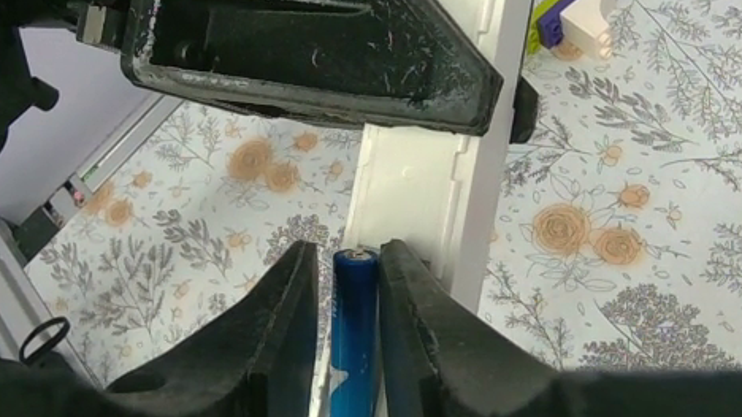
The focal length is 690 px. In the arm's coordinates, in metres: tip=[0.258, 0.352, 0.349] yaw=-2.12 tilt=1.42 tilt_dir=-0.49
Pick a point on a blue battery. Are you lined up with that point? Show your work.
Blue battery: at (355, 262)
Where the gripper would land if lowered straight down: (346, 255)
Offset right in the picture ≈ 0.003 m
Offset up in the picture ≈ -0.003 m
Picture right, in the arm's axes = (cos(yaw), sin(yaw)) = (cos(-2.12), sin(-2.12)) = (-0.522, -0.853)
Picture up, in the arm's axes = (-sin(yaw), cos(yaw)) = (0.853, -0.522)
Move = offset right * picture right + offset up * picture up = 0.003 * (-0.522, -0.853) + (-0.003) * (0.853, -0.522) = (-0.004, -0.001) m
Goal = tip + move = (0.258, 0.352) + (-0.004, -0.001) = (0.254, 0.351) m
Distance to move = sqrt((-0.004)^2 + (-0.001)^2) = 0.004 m
Lined up (within 0.02 m)? 0.004 < 0.02, so yes
